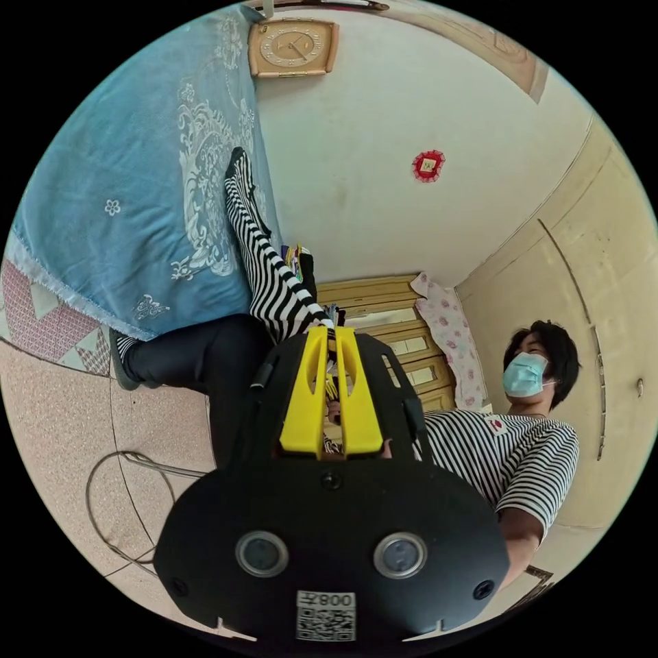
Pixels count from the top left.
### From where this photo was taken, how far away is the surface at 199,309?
About 392 millimeters from the camera.

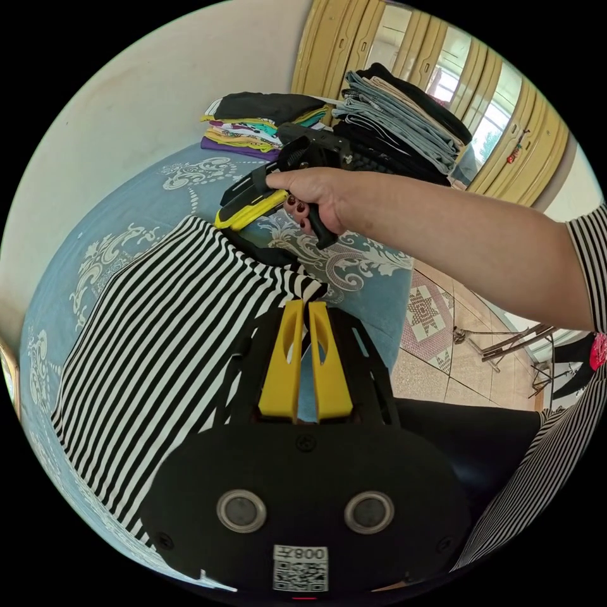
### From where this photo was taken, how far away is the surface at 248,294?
About 243 millimeters from the camera.

